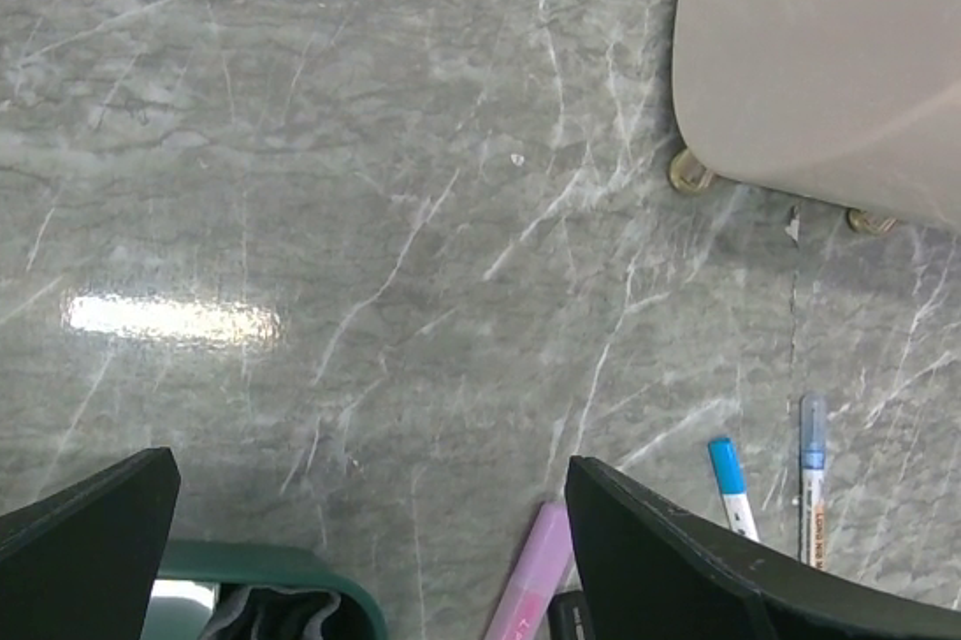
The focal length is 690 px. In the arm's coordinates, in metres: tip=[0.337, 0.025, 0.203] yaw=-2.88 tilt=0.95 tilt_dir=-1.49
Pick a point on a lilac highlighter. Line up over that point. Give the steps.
Lilac highlighter: at (520, 616)
Where the gripper would land: (292, 440)
Offset right in the image ≈ 0.114 m
Offset up in the image ≈ -0.088 m
Image right, in the arm's axes = (cos(yaw), sin(yaw)) = (cos(-2.88), sin(-2.88)) = (-0.966, -0.259)
Image up, in the arm's axes = (-sin(yaw), cos(yaw)) = (0.259, -0.966)
Move = offset right × image right + offset up × image up = 0.114 × (-0.966, -0.259) + (-0.088) × (0.259, -0.966) = (-0.133, 0.055) m
New position = tip + move = (0.337, 0.025) + (-0.133, 0.055) = (0.204, 0.080) m
Length of the move = √((-0.133)² + 0.055²) = 0.144 m
Lined up already (within 0.02 m)? 0.144 ≥ 0.02, so no
